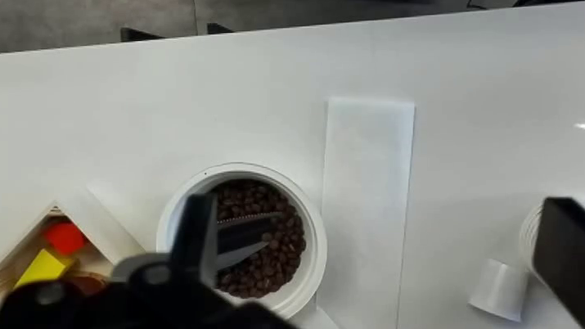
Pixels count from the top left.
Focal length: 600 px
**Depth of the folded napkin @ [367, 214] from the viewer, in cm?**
The depth is 58.3 centimeters.

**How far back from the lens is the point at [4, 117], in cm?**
60.5 centimeters, roughly.

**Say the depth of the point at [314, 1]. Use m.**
Its depth is about 1.405 meters.

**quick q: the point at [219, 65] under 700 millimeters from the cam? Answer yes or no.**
yes

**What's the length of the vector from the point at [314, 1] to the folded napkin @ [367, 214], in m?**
Roughly 0.928 meters in a straight line.

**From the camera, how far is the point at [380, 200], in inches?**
22.9 inches or so.

